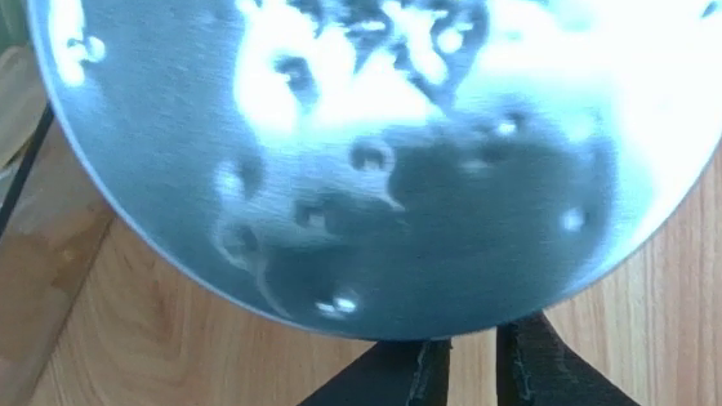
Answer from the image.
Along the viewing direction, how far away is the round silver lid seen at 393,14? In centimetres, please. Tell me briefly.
It's about 10.1 cm away.
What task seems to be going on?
Handling a shiny metal object
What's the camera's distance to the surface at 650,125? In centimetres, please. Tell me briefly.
The camera is 10.1 cm from the surface at 650,125.
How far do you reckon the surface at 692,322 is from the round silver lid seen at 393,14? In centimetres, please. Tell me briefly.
13.7 cm
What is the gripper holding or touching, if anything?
Apparently a shiny, silvery object with a curved edge
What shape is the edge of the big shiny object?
Its visible edge is smoothly curved, like part of a circle or an oval.
